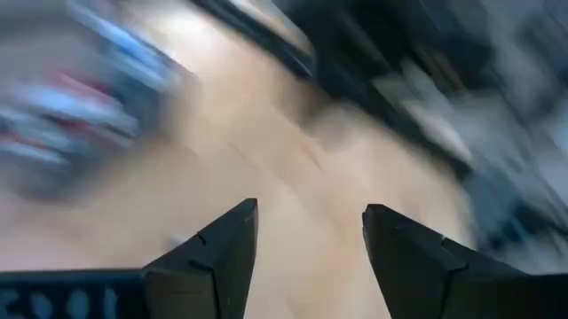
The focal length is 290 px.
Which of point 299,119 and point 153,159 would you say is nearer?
point 153,159

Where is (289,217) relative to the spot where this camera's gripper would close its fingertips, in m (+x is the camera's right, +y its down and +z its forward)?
(-0.006, 0.053, 0.269)

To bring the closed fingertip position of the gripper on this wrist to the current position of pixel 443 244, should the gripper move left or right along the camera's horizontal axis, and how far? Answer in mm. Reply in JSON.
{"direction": "right", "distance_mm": 29}

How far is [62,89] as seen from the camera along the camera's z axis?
0.347m

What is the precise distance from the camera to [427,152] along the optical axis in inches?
23.80

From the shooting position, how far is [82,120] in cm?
33.5

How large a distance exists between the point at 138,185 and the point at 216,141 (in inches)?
4.98

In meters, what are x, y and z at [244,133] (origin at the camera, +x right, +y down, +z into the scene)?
(-0.065, -0.045, 0.448)

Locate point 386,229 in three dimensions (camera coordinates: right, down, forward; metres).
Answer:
(0.030, 0.020, 0.085)

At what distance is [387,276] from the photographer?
0.086 meters

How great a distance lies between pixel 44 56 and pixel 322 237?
1.451 ft

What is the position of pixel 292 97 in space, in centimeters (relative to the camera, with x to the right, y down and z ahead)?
(1.2, -12.9, 56.7)

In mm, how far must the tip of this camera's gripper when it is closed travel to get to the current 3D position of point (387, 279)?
35

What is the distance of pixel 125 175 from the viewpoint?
1.063ft

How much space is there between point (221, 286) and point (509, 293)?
0.175 feet

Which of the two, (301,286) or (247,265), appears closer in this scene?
(247,265)

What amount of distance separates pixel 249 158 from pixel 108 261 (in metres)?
0.215

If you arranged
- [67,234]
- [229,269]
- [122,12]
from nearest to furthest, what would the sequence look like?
[229,269], [67,234], [122,12]

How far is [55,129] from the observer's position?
0.318 meters

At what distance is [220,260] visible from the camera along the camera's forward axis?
2.44 inches

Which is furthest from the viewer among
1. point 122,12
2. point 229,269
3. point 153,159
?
point 122,12

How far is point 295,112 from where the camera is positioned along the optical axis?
1.767 feet

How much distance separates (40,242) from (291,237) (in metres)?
0.250

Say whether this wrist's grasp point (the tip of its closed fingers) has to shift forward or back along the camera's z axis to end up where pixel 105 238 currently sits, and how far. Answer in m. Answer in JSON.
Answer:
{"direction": "forward", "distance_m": 0.166}

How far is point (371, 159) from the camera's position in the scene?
1.768 ft

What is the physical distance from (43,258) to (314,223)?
0.938ft
